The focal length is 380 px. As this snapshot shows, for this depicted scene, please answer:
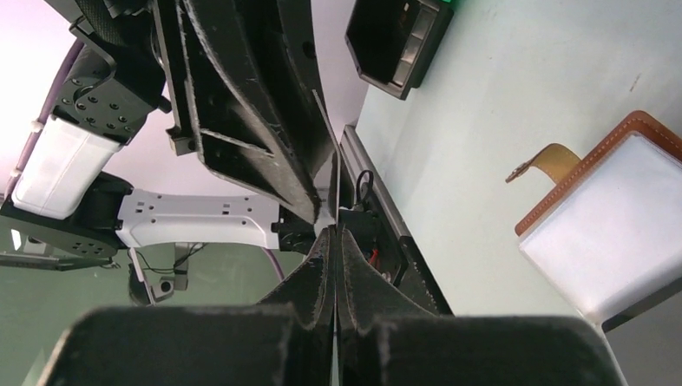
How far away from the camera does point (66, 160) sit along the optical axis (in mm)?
331

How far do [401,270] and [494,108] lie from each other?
216 mm

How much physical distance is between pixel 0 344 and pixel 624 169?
4.193 ft

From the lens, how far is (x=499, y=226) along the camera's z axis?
12.50 inches

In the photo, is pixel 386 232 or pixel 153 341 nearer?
pixel 153 341

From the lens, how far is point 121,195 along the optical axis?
1.482 ft

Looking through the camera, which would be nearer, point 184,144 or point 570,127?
point 184,144

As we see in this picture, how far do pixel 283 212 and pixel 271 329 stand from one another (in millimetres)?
452

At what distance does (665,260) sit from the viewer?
0.180 metres

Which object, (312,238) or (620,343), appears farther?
(312,238)

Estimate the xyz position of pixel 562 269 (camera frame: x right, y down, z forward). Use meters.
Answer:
(0.130, 0.045, 0.218)

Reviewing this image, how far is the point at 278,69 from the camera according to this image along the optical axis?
0.175 m

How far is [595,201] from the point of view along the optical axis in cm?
19.7

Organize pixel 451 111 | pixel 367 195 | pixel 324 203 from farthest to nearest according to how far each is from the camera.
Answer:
1. pixel 367 195
2. pixel 451 111
3. pixel 324 203

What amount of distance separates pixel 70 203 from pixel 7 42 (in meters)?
0.409

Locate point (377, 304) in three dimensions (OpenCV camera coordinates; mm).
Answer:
(7, 23, 76)

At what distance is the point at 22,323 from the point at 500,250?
1.158m

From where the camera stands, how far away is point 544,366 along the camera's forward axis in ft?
0.100

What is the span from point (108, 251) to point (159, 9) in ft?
1.207

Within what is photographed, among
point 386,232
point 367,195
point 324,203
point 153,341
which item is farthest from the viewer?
point 367,195

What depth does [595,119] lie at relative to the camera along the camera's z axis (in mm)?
244

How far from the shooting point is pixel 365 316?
0.221 feet

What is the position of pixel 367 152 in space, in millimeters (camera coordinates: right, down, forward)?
(46, -70, 648)
